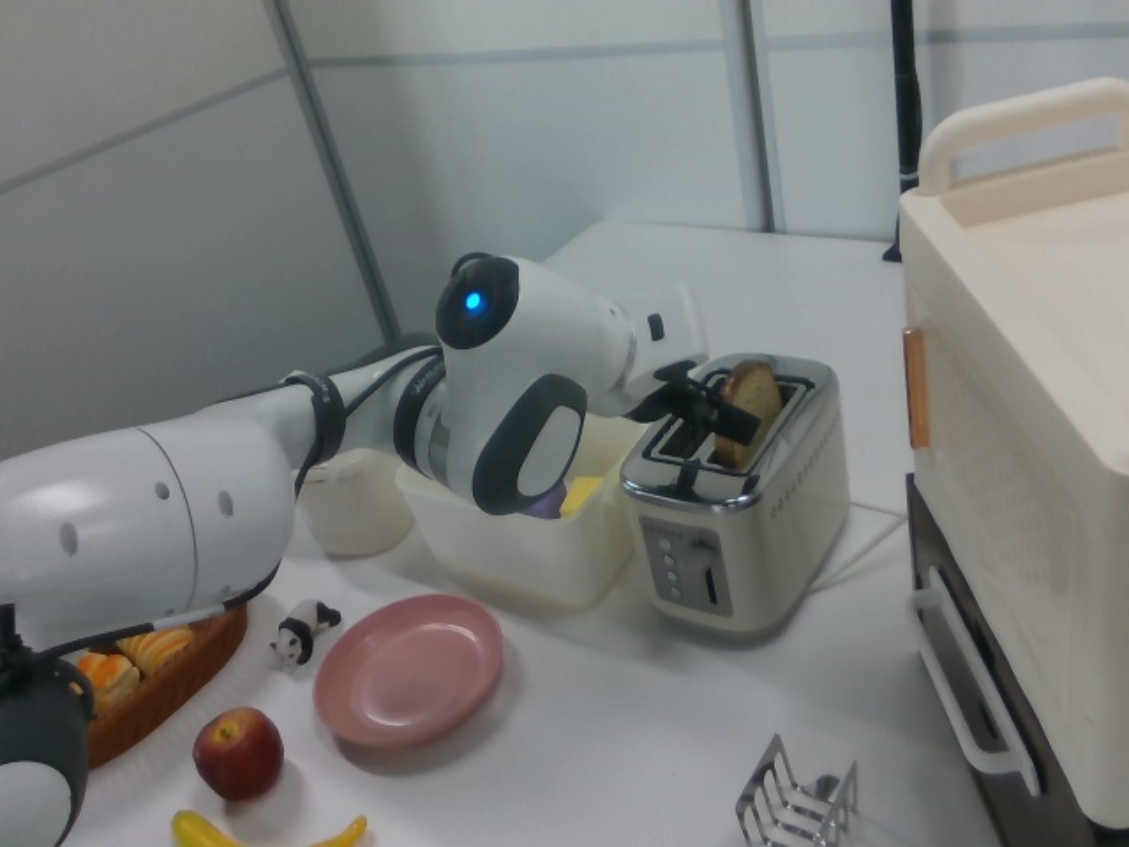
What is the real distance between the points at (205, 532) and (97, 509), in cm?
5.5
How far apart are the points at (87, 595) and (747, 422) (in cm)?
55.2
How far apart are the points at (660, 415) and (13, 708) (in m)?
0.53
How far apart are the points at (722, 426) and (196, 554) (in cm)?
45.6
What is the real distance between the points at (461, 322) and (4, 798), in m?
0.39
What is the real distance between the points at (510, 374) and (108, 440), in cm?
26.0
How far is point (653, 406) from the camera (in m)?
0.87
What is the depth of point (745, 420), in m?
0.92
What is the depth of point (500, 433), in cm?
73.8
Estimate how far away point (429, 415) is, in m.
0.77
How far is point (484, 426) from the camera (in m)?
0.74
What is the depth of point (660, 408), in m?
0.88
